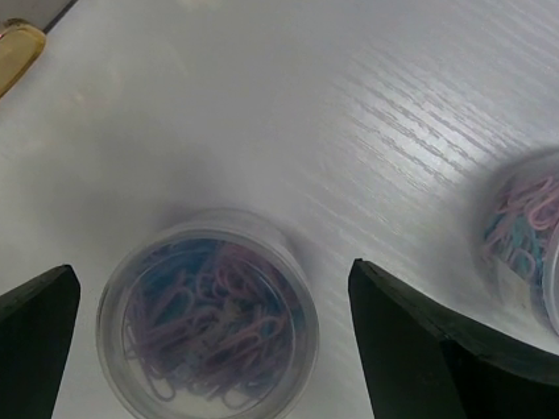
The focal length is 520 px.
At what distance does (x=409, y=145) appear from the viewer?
0.18 m

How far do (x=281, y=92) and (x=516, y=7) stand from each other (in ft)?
0.28

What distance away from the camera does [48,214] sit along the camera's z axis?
0.601ft

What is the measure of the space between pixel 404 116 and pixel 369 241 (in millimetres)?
45

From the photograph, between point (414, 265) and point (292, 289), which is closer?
point (292, 289)

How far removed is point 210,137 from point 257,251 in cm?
5.9

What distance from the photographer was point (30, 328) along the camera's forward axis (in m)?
0.11

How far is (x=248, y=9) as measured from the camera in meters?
0.18

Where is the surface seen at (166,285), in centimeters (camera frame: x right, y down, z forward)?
(-3.0, 2.0, 13.8)

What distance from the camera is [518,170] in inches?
7.28

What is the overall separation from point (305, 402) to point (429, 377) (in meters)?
0.11

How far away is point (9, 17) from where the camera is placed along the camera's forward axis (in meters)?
0.15

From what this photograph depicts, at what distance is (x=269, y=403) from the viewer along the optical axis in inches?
5.47

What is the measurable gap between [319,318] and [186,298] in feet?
0.22

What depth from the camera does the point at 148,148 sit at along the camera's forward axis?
0.18 meters

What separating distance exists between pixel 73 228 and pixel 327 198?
0.09 m

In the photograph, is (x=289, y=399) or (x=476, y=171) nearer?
(x=289, y=399)

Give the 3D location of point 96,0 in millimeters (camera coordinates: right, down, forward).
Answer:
(-64, -74, 177)

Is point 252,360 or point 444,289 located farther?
point 444,289

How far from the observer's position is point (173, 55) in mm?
180

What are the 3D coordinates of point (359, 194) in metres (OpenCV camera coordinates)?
(0.027, -0.005, 0.186)
